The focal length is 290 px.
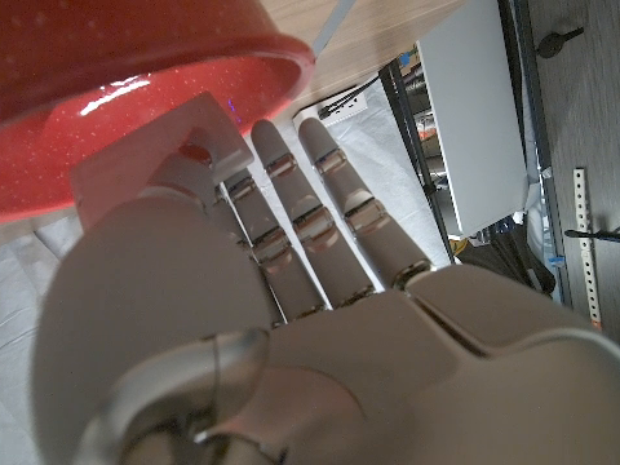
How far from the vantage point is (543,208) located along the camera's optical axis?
2.035 m

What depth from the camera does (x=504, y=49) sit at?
1732mm

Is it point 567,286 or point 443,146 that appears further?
point 567,286

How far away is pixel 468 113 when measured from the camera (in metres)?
1.749

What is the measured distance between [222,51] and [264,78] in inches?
3.62

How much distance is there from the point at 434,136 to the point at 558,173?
709 millimetres

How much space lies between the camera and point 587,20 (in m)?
1.472

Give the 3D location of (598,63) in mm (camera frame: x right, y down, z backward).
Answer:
(1245, -679, -1510)

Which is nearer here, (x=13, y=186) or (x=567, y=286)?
(x=13, y=186)

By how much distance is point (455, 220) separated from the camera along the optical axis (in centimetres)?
200.5

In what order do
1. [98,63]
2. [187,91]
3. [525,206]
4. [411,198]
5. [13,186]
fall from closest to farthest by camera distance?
[98,63], [13,186], [187,91], [411,198], [525,206]

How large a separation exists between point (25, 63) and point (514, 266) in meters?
2.736

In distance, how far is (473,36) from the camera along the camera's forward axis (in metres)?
1.652

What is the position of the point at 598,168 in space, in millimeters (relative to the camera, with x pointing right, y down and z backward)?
(1412, -289, -1698)

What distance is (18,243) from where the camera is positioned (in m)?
0.522

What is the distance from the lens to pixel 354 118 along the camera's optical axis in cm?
70.2

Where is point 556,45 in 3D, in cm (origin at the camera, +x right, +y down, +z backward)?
(113.1, -80.4, -158.2)

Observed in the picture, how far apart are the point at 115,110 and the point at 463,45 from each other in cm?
190.2

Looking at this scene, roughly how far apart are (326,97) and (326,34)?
0.338 m

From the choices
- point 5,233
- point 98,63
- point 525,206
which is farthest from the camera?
point 525,206

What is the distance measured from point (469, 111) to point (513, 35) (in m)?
0.359

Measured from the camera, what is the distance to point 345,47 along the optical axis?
33.9 centimetres

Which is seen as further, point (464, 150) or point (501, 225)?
point (501, 225)
